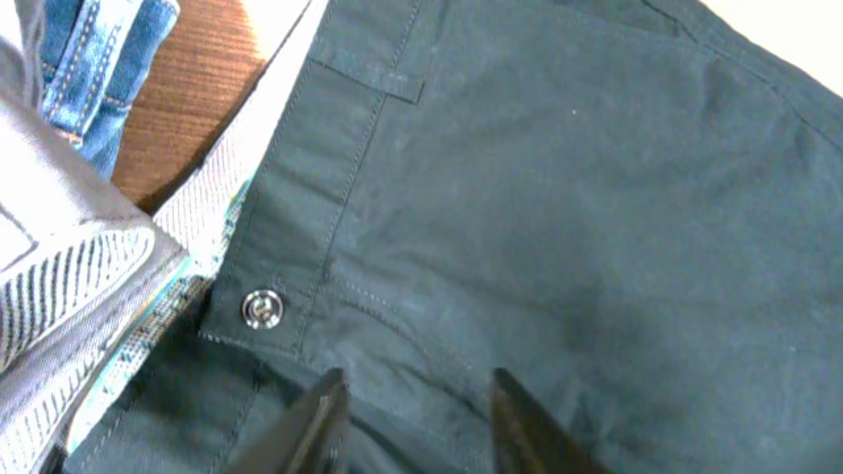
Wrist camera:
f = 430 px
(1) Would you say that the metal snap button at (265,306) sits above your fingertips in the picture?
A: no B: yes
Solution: B
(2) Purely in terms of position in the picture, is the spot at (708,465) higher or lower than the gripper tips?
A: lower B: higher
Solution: A
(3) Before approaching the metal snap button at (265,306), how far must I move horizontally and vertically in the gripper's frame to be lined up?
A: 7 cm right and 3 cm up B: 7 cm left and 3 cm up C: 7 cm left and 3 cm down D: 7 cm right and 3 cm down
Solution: C
